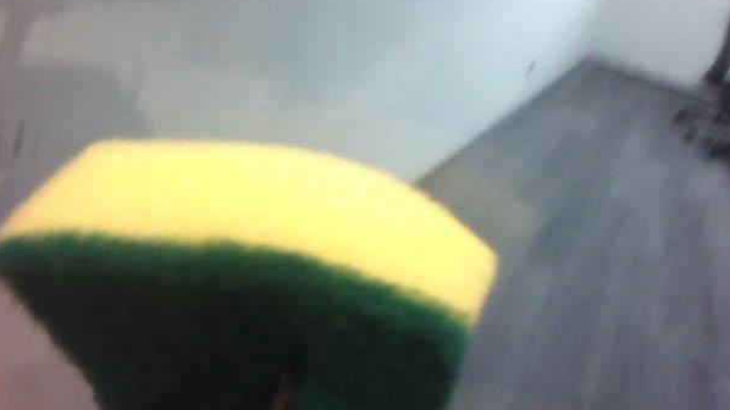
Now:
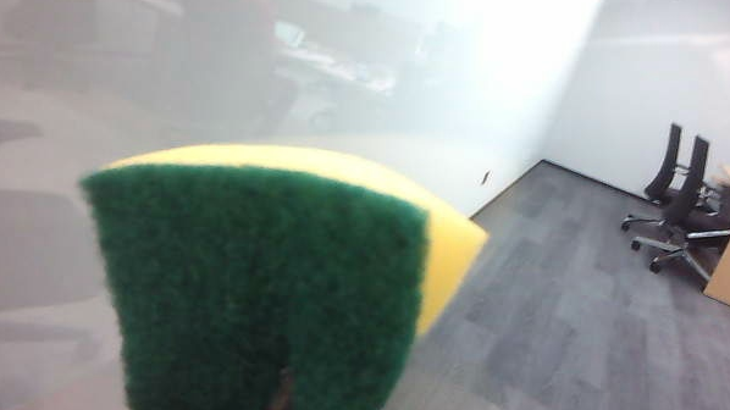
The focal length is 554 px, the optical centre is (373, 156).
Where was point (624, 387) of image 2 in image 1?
[678, 265]
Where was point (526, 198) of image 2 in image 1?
[573, 91]
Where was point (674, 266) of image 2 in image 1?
[729, 155]
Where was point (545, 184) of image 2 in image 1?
[592, 79]
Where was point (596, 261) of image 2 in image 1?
[647, 151]
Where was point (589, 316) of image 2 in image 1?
[640, 201]
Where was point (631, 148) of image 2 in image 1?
[688, 36]
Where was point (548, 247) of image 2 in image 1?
[597, 137]
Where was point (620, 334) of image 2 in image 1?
[673, 218]
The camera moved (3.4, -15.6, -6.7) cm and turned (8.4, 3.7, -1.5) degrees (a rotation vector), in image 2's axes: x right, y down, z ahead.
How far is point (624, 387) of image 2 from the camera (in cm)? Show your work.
Same point in image 1: (678, 265)
Lens distortion: small
Corrected for the turn = (678, 265) rotated by (-8.4, -3.7, 1.5) degrees = (640, 355)
Parallax in y = 355 - 387 = -32 px
Pixels from centre = 355 - 156 = 199 px
Depth = (focal length · move down - pixels from centre · move ahead) / parallax = (554 · (-15.6) - 199 · (-6.7)) / (-32) = (-8642.4 - (-1333.3)) / (-32) = -7309.1 / (-32) = 228.4 cm
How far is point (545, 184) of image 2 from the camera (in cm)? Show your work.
Same point in image 1: (592, 79)
Lens distortion: small
Corrected for the turn = (592, 79) rotated by (-8.4, -3.7, 1.5) degrees = (551, 167)
Parallax in y = 167 - 184 = -17 px
Pixels from centre = 167 - 156 = 11 px
Depth = (focal length · move down - pixels from centre · move ahead) / parallax = (554 · (-15.6) - 11 · (-6.7)) / (-17) = (-8642.4 - (-73.7)) / (-17) = -8568.7 / (-17) = 504.0 cm
